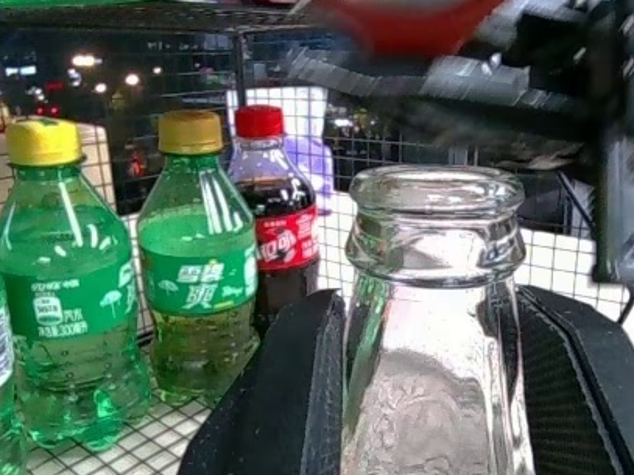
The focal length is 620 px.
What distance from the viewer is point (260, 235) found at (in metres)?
0.37

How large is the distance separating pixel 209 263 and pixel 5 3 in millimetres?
180

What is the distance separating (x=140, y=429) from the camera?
0.34 m

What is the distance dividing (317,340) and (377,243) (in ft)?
0.06

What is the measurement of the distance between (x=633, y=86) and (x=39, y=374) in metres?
0.28

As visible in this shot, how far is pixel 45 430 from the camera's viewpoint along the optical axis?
31.1 centimetres

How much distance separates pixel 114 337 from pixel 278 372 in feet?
0.80

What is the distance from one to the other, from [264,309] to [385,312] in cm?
29.1

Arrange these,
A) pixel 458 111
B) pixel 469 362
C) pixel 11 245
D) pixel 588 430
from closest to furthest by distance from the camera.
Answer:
pixel 588 430, pixel 469 362, pixel 458 111, pixel 11 245

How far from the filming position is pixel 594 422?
0.06 meters

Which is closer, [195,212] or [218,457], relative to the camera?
[218,457]

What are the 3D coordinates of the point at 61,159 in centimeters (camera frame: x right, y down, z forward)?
(-11.0, -3.4, 28.1)

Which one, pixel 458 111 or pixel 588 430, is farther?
pixel 458 111

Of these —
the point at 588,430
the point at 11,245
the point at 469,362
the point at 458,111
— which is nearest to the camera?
the point at 588,430

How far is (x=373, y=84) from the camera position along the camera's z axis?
5.29 inches

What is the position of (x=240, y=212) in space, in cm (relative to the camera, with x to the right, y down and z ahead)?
(-3.9, -1.3, 33.2)

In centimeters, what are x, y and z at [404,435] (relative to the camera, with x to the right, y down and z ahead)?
(1.4, 3.3, 10.0)

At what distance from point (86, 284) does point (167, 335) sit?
0.06 m

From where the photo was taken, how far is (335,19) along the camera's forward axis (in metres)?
0.12

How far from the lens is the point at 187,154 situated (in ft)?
1.02

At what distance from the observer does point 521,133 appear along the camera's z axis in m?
0.14

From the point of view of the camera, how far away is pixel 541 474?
0.287 feet

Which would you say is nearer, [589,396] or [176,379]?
[589,396]
